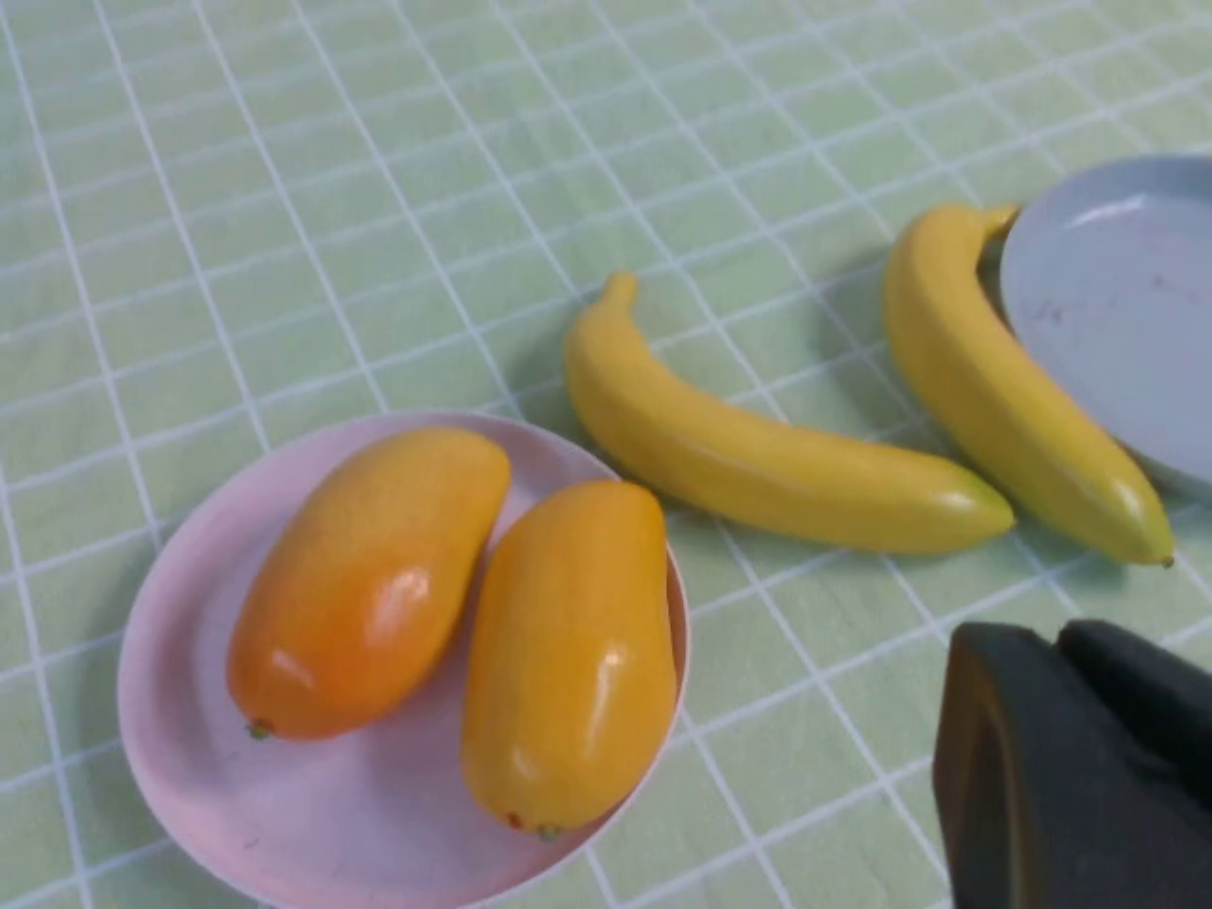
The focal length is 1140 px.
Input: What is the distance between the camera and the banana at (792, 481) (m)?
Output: 0.399 meters.
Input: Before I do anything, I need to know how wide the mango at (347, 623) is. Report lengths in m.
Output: 0.062 meters.
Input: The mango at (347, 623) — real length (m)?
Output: 0.111 meters.
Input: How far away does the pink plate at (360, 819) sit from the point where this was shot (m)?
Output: 0.359 meters.
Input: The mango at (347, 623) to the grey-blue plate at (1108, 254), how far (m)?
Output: 0.372 meters.
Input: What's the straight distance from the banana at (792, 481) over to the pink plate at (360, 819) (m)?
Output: 0.181 meters.
